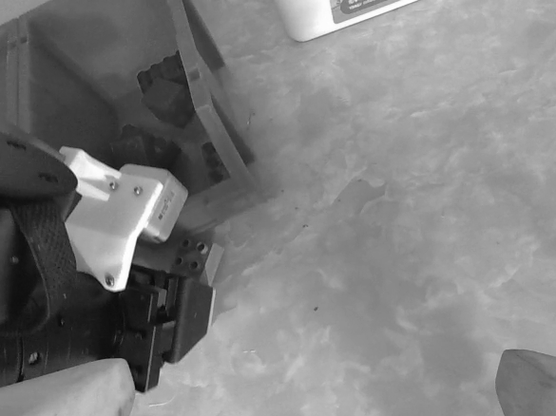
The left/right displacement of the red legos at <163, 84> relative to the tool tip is 14.7 cm left.
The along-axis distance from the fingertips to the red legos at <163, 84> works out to 33.1 cm.
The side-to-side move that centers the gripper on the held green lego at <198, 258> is 9.2 cm left.
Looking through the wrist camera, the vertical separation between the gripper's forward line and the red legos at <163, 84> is 4.9 cm up.
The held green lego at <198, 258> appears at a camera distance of 30.8 cm.
